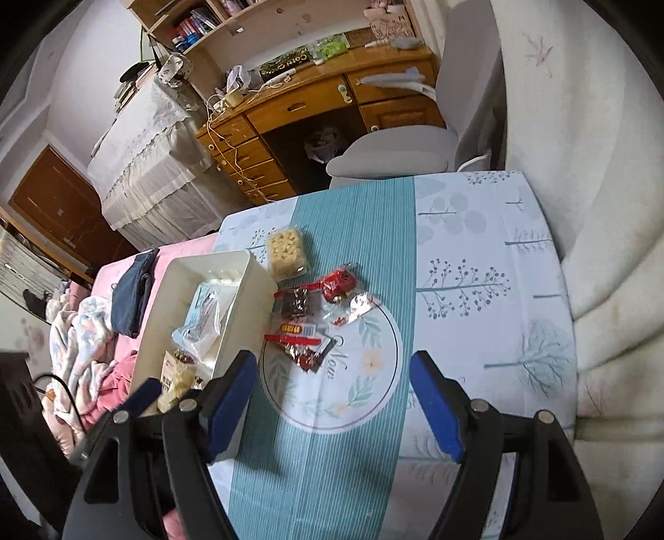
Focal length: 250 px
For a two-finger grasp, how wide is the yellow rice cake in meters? Roughly 0.062m.
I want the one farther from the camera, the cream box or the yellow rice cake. The yellow rice cake.
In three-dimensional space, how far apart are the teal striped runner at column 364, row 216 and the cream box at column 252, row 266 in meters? Roughly 0.196m.
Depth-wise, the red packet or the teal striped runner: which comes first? The red packet.
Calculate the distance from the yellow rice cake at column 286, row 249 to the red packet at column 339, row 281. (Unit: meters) Roughly 0.120m.
